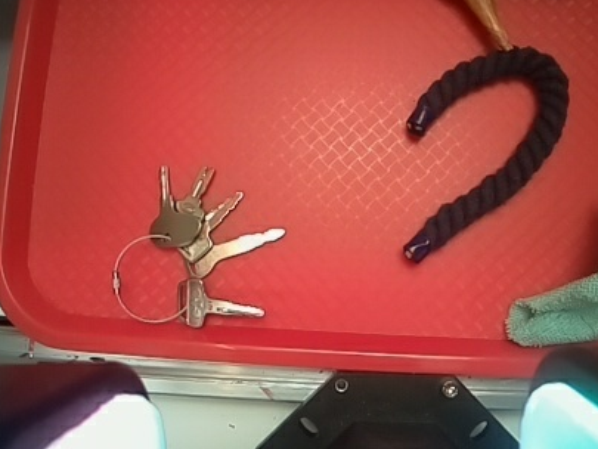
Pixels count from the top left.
navy tube pixel:
545,130
the spot at pixel 143,79 depth value:
0.300 m
